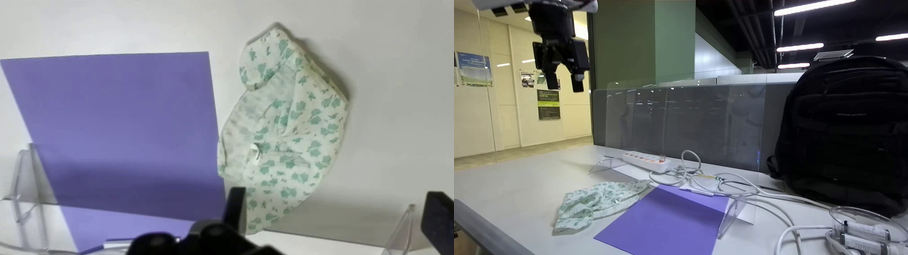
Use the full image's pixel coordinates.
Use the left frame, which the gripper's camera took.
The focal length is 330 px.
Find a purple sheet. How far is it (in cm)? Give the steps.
Pixel: (120, 130)
Opposite edges: (39, 156), (217, 134)
Apparent size = √((217 − 39)² + (156 − 134)²) = 179 px
Physical size ≈ 25.7 cm
Distance = focal length × physical size ÷ apparent size = 330 × 25.7 ÷ 179 = 47.4 cm
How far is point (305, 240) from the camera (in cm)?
60.3
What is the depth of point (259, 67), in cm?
43.3
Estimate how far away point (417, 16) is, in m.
0.435
